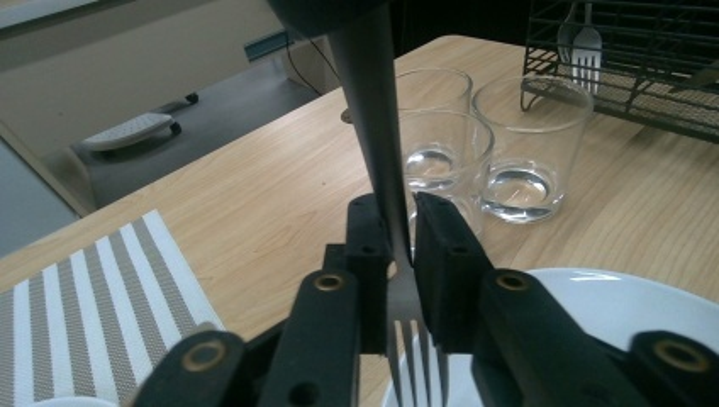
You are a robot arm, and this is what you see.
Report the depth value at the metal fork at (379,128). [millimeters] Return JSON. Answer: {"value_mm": 63}
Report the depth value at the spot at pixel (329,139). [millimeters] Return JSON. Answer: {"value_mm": 410}
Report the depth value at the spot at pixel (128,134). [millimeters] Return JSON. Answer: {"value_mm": 1657}
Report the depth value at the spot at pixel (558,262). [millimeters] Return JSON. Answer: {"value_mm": 243}
